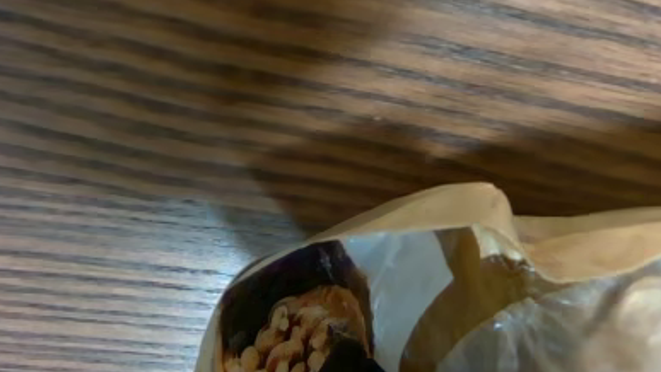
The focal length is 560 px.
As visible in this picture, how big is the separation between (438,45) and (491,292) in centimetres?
4.2

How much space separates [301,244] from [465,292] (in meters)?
0.028

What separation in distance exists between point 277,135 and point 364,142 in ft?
0.041

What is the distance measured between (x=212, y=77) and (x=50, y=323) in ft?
0.182

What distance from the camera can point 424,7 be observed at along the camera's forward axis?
70 millimetres

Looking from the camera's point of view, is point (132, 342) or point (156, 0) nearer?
point (156, 0)

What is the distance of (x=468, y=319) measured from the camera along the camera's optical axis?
9.2 centimetres

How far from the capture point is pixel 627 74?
0.247ft

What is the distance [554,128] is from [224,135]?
0.048 meters

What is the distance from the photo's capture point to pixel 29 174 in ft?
0.272

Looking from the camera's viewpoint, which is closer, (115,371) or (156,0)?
(156,0)

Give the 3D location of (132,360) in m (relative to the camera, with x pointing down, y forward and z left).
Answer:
(0.032, 0.105, 0.036)

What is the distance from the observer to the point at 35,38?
0.072 m

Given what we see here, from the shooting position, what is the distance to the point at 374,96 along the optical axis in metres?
0.077

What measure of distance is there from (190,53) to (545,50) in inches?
1.87

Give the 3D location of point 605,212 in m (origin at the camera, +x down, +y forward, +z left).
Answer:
(0.004, 0.089, -0.046)

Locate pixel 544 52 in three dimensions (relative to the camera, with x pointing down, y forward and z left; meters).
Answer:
(-0.018, 0.073, -0.029)

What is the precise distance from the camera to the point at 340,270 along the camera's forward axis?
91mm

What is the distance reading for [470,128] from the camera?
0.080m

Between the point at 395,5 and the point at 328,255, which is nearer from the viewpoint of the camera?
the point at 395,5

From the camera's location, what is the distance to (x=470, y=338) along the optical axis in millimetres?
92
